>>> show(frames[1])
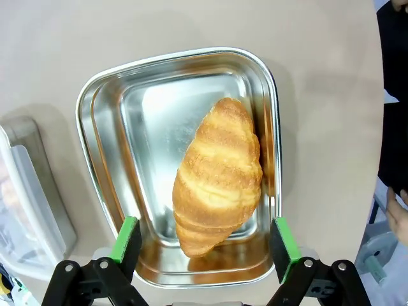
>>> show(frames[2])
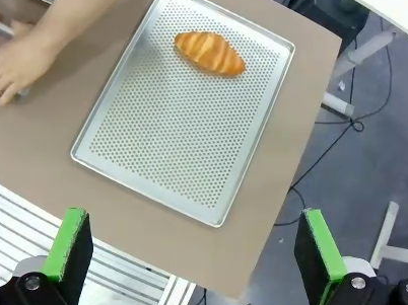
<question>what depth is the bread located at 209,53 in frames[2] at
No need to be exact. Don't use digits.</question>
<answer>Sixty-eight centimetres</answer>
